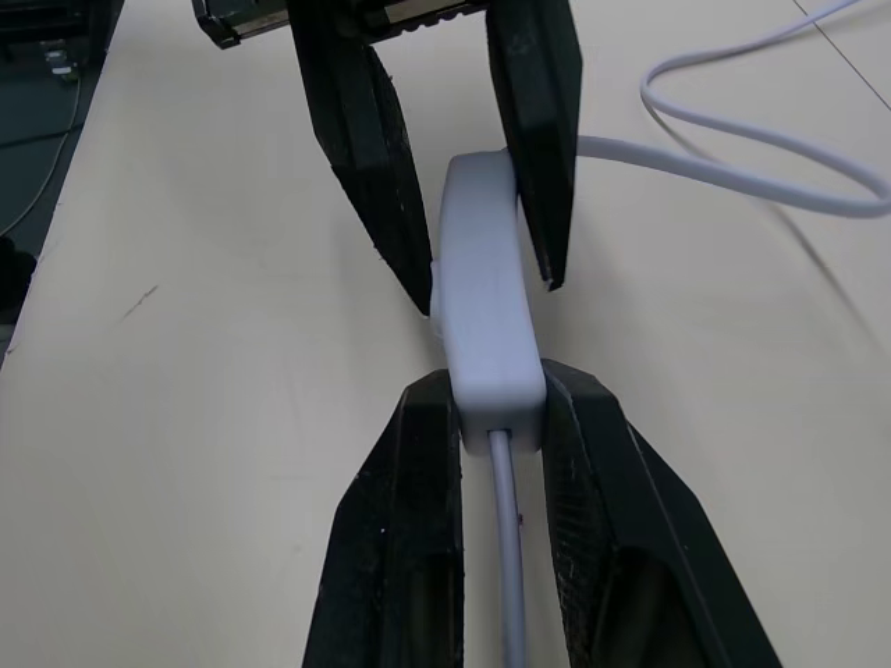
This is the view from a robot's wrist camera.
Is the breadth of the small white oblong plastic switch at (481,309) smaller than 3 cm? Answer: Yes.
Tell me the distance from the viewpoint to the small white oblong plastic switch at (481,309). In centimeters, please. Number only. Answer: 9.1
